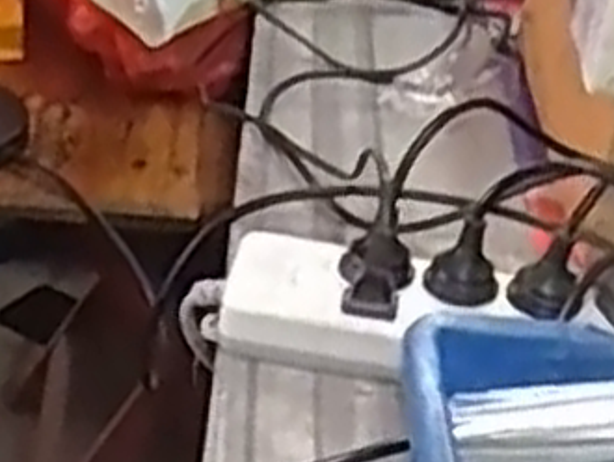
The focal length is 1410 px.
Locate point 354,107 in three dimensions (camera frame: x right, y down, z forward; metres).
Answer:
(0.030, -0.078, 0.897)

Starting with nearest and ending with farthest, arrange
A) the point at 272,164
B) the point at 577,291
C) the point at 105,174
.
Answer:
1. the point at 577,291
2. the point at 272,164
3. the point at 105,174

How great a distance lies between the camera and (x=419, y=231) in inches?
29.50

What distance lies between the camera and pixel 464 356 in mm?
567

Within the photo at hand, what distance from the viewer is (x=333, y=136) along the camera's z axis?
0.881 m

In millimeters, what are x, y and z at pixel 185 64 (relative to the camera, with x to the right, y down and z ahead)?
(-88, -120, 1027)

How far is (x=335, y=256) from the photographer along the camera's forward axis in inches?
27.21

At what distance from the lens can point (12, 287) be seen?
1.726 meters

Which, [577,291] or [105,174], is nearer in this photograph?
[577,291]

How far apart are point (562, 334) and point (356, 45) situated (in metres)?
0.446

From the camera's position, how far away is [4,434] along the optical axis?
1.548 meters

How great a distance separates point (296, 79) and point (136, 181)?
6.09 inches

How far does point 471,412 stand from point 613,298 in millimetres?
135

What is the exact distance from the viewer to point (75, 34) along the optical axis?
106.9 cm

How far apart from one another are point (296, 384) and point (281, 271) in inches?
2.24

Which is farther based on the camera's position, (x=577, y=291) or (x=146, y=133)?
(x=146, y=133)

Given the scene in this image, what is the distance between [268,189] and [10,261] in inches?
38.71

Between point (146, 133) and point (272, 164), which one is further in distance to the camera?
point (146, 133)

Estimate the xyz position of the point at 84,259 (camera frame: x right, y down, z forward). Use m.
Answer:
(-0.274, 0.036, 1.745)

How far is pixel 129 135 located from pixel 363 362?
1.420ft

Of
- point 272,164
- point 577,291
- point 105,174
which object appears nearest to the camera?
point 577,291

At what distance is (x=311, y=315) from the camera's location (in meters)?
0.648

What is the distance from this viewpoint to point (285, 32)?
976 mm
